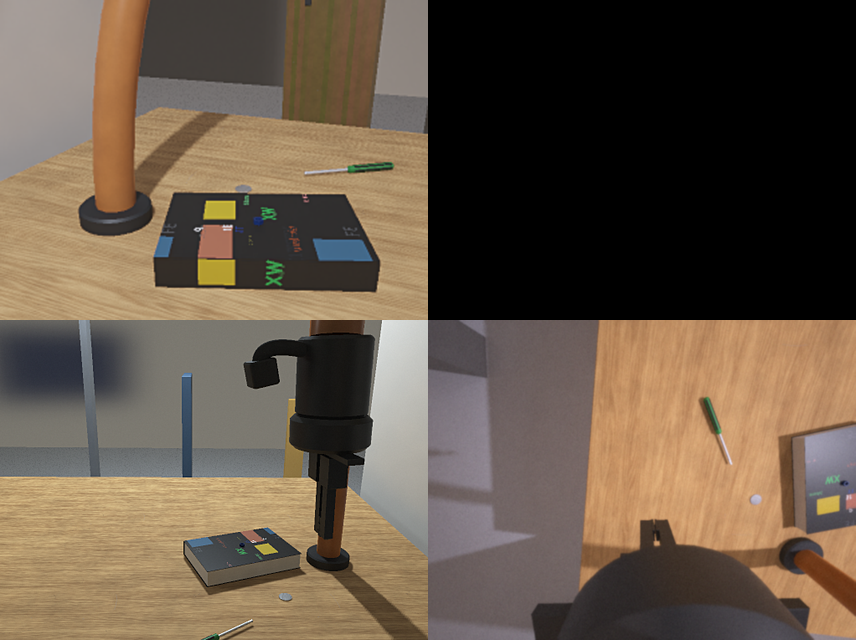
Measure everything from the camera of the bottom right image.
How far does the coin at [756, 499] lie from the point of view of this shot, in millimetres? Its depth is about 415 millimetres.
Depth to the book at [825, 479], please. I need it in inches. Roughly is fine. About 15 inches.
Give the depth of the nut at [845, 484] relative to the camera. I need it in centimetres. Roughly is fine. About 37 centimetres from the camera.
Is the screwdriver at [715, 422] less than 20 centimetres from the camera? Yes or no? no
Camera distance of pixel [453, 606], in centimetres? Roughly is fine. About 143 centimetres from the camera.
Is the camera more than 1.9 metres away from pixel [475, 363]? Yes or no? no
